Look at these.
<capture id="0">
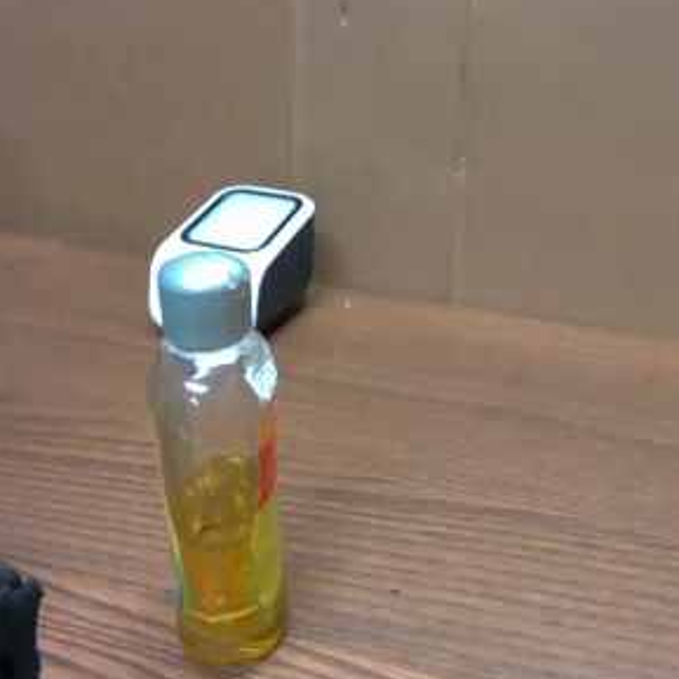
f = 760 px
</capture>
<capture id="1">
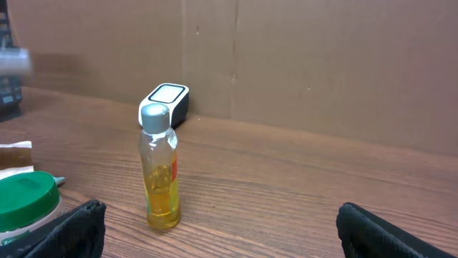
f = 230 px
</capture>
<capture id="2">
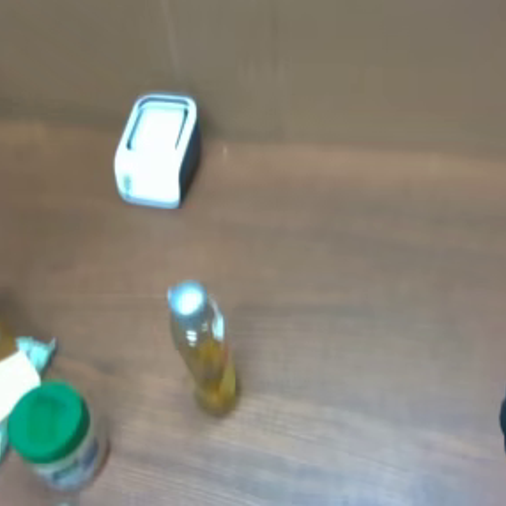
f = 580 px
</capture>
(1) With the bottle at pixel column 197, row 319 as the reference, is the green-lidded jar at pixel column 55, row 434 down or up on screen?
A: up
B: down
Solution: B: down
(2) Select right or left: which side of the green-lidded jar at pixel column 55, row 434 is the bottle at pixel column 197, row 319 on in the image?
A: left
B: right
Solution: B: right
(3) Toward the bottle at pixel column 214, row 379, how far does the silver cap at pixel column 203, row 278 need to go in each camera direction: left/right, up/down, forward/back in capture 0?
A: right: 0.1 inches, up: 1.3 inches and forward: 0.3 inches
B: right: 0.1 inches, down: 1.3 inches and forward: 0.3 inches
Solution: B: right: 0.1 inches, down: 1.3 inches and forward: 0.3 inches
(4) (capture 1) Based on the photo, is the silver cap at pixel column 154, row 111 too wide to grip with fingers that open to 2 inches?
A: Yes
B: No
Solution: B: No
